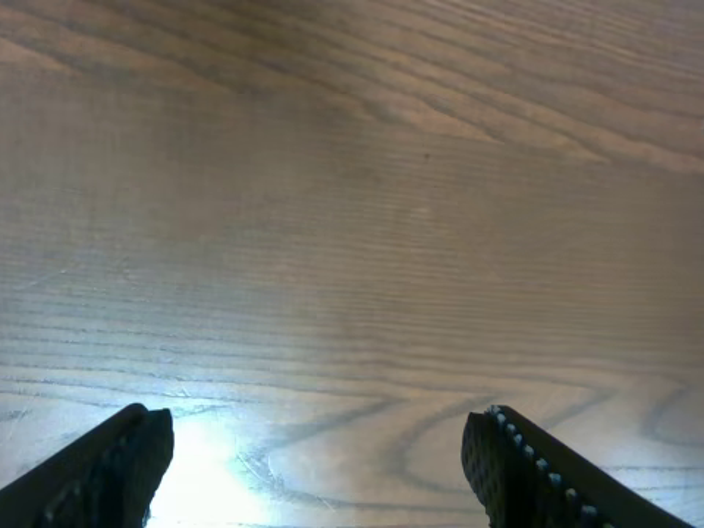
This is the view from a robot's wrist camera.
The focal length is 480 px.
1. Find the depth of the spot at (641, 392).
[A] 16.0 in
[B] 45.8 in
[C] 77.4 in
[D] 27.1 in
[A] 16.0 in
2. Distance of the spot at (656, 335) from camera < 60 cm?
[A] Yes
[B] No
[A] Yes
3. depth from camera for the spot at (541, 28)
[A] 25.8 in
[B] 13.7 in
[B] 13.7 in
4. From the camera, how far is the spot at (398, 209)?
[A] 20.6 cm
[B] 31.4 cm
[B] 31.4 cm
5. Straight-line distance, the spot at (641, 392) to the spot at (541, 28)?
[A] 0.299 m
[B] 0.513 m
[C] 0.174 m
[A] 0.299 m
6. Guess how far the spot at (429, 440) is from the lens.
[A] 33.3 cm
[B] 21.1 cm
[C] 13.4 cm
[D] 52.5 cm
[A] 33.3 cm
